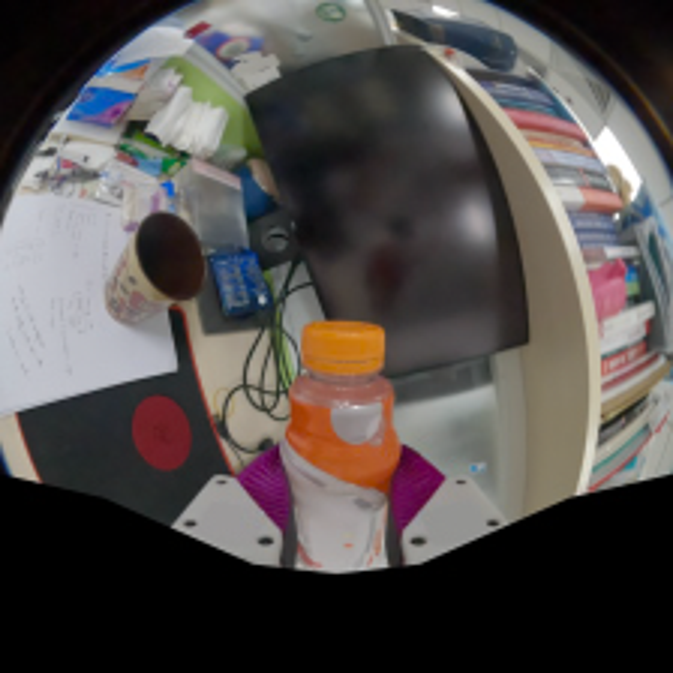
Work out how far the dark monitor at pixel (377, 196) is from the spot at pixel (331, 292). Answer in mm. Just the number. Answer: 158
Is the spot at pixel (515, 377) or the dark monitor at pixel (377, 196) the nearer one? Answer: dark monitor at pixel (377, 196)
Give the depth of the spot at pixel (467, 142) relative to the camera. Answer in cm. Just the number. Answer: 26.3
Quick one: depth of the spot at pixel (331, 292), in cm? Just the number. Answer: 39.3
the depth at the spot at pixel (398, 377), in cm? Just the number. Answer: 42.1
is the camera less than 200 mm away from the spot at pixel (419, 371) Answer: no
